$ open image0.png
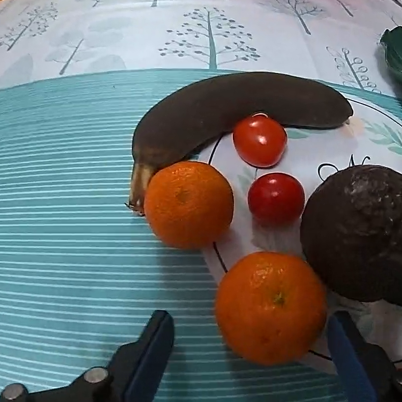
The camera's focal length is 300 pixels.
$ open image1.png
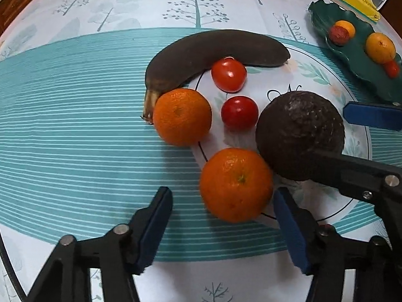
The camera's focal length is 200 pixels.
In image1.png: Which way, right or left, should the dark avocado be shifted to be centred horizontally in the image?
Left
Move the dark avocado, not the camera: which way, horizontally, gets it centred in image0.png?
Left
